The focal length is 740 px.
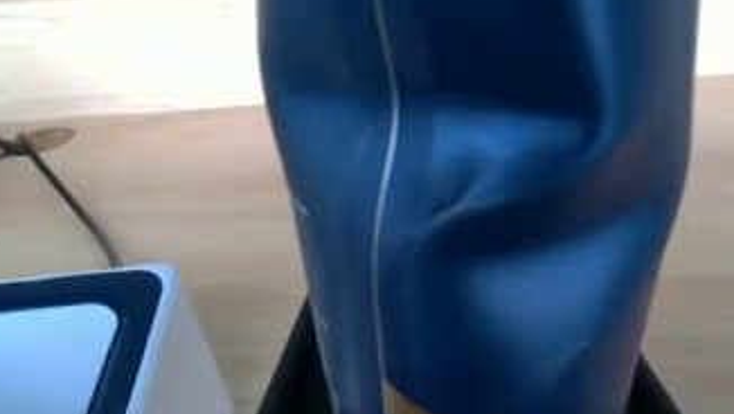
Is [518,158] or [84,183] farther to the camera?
[84,183]

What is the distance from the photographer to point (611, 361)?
2.38 inches

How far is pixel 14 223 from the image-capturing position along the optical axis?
0.43 meters

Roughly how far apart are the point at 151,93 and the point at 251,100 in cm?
7.5

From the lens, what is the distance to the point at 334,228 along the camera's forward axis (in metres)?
0.06

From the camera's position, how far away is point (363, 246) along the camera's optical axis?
57mm

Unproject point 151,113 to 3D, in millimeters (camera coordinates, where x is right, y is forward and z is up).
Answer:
(-157, 560, 67)

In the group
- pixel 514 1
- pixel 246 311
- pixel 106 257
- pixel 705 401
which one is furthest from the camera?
pixel 106 257

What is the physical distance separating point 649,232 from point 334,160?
2.5cm

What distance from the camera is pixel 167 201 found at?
0.43 m

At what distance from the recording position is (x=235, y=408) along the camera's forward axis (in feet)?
0.90

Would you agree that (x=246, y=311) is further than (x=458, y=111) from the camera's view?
Yes

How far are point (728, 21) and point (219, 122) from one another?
0.33 m

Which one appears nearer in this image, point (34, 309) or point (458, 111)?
point (458, 111)

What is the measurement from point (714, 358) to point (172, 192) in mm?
307

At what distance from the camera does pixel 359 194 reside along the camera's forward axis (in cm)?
5.6

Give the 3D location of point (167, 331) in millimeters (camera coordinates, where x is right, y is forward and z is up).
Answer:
(-56, 208, -35)

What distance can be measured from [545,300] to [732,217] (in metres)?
0.32

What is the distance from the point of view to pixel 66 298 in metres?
0.22

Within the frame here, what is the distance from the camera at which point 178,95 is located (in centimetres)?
55.2

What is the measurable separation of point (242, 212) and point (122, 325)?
20.0cm

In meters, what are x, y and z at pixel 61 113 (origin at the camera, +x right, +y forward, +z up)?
(-0.229, 0.574, 0.069)

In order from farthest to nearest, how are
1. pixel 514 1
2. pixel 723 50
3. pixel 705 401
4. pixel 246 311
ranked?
pixel 723 50, pixel 246 311, pixel 705 401, pixel 514 1
